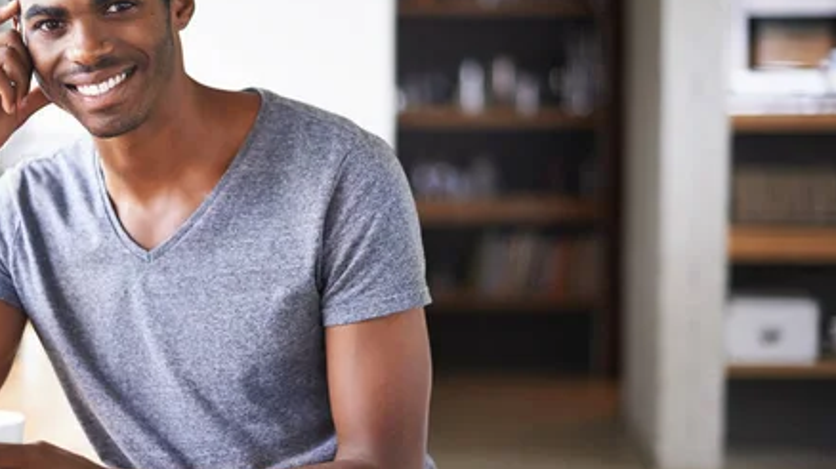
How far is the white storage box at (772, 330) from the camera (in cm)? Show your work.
Edges: (725, 330), (819, 330)
Actual size ≈ 34.3 cm
Apparent size = 819 - 725 = 94 px
Focal length ≈ 1470 px
Distance = focal length × actual size / apparent size = 1470 × 34.3 / 94 = 536.4 cm
